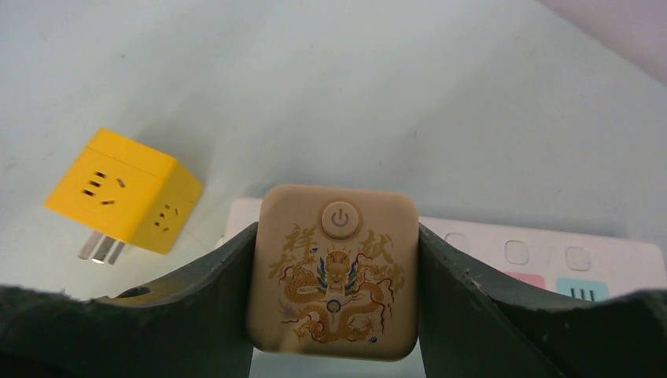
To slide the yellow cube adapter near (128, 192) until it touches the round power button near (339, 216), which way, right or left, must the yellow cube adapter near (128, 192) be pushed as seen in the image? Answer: right
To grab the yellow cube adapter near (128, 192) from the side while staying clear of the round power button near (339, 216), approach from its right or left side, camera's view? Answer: left
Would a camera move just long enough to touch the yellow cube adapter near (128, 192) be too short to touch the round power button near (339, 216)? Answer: no
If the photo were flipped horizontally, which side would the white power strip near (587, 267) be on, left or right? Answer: left
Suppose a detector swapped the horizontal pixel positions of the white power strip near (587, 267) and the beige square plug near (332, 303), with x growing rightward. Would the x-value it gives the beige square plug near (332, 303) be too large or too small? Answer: too large
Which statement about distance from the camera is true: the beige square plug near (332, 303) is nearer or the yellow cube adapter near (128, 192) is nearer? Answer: the beige square plug is nearer
